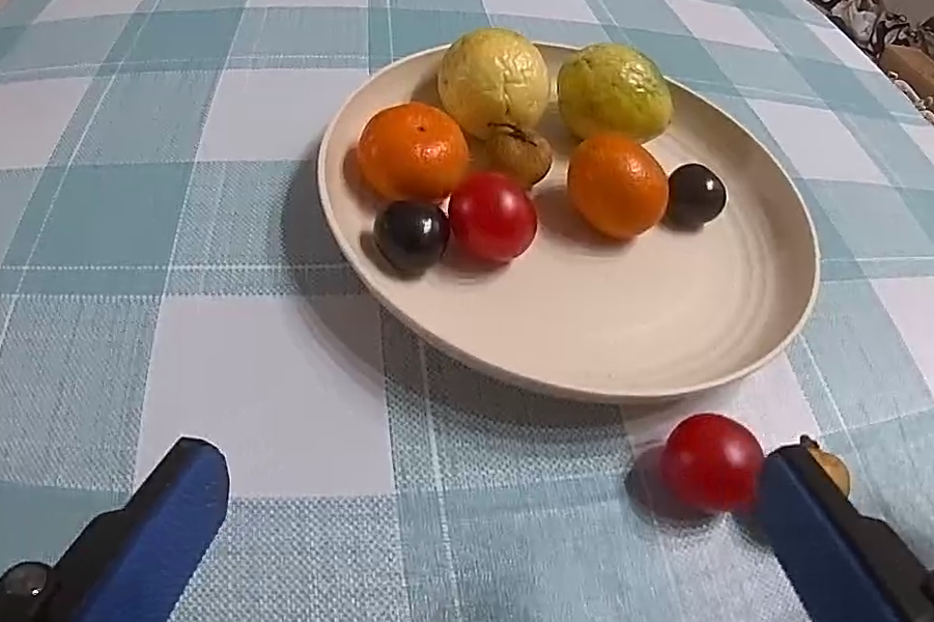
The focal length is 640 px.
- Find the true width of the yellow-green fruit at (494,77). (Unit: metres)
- ~0.052m
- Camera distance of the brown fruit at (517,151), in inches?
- ~11.0in
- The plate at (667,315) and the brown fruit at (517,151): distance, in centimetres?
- ~9.6cm
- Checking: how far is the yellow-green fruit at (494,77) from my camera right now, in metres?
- ~0.283m
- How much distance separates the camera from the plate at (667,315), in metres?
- ~0.261m
